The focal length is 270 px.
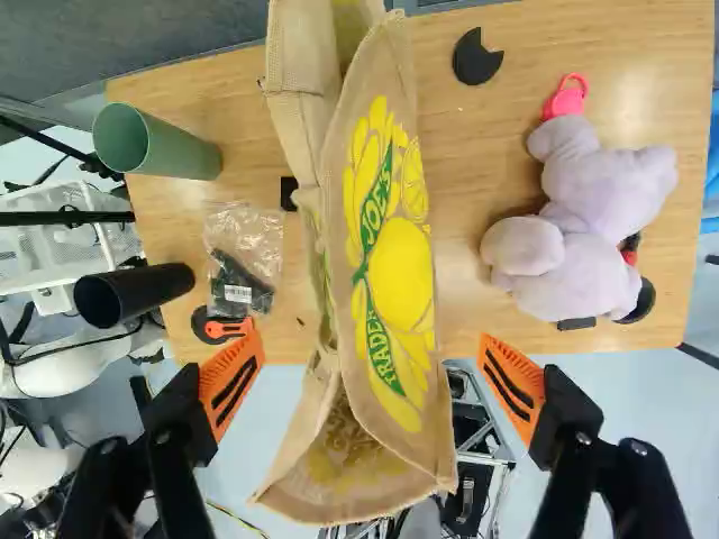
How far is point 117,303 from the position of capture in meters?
0.47

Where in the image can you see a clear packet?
(242, 240)

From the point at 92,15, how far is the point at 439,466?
76.6cm

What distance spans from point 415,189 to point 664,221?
453mm

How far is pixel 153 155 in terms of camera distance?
0.35m

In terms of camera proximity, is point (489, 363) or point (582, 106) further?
point (582, 106)

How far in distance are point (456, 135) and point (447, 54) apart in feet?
0.41

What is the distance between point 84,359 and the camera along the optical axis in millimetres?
582

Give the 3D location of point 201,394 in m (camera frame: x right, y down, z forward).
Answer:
(-0.075, 0.051, 0.119)

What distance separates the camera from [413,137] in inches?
14.81

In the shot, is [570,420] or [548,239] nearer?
[570,420]

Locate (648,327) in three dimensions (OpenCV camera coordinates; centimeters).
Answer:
(53.1, 8.9, 49.6)

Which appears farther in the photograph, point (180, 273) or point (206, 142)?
point (180, 273)

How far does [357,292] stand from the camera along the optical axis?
0.913ft

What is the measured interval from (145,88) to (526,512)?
7.651ft

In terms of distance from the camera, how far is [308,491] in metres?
0.27

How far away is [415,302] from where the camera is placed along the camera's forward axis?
1.382ft

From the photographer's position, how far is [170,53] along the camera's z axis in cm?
48.9
